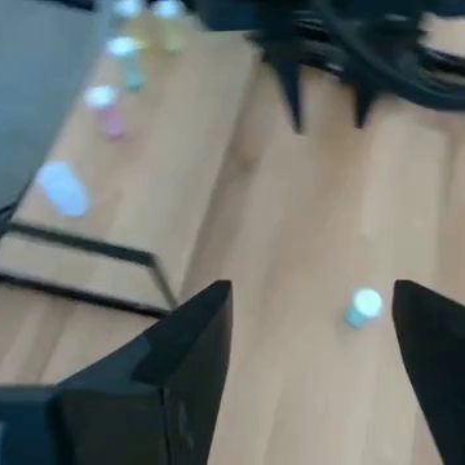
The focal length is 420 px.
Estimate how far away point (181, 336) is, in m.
0.074
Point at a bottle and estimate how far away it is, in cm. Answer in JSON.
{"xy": [123, 47], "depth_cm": 47.1}
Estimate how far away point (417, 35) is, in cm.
27.2
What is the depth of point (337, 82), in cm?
61.8
